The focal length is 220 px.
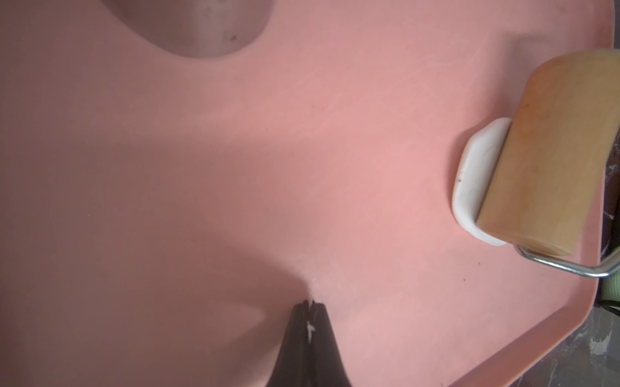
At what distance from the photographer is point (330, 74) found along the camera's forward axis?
0.093 metres

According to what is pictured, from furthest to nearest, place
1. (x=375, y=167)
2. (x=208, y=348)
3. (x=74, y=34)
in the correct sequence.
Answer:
(x=375, y=167)
(x=208, y=348)
(x=74, y=34)

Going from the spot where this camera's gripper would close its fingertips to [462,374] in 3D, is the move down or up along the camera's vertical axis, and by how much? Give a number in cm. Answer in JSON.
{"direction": "down", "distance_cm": 6.6}

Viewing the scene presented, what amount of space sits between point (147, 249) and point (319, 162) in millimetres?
70

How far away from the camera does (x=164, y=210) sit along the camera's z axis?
74 mm

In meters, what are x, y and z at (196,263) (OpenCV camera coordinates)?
(-0.041, 0.025, 0.080)

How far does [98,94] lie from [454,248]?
0.584 feet

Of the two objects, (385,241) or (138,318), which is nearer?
(138,318)

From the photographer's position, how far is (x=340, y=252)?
0.103 meters

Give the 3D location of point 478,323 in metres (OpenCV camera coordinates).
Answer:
(0.118, 0.086, 0.151)

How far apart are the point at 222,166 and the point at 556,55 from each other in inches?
9.62

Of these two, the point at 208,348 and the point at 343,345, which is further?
the point at 343,345

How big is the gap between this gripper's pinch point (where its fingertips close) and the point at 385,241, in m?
0.051

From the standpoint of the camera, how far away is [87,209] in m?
0.067

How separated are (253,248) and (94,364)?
0.059m

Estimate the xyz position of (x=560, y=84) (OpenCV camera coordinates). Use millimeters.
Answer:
(127, -51, 109)

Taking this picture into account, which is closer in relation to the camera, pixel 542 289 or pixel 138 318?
pixel 138 318

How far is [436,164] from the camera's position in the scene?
0.122 meters

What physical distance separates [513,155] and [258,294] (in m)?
0.150

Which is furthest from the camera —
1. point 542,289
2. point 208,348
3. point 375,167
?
point 542,289

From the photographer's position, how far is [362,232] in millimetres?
106

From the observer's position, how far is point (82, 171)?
0.215 ft

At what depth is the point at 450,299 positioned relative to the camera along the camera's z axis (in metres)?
0.136

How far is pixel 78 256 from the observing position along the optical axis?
6.7cm

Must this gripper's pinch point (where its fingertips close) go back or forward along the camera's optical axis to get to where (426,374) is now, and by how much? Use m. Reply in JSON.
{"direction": "forward", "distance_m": 0.039}

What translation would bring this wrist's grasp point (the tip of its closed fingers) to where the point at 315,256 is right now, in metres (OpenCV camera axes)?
(0.003, -0.024, 0.003)

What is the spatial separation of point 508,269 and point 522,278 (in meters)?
0.023
